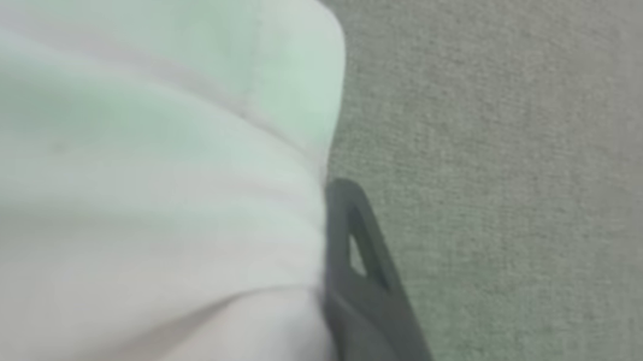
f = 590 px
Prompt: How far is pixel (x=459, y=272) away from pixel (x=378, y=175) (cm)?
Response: 4cm

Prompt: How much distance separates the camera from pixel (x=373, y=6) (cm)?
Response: 18cm

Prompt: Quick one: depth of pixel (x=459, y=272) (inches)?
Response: 7in

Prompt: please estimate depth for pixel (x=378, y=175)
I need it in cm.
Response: 17cm

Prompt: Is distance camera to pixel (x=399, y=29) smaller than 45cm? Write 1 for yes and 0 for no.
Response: 1

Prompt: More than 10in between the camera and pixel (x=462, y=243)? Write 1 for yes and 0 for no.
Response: 0

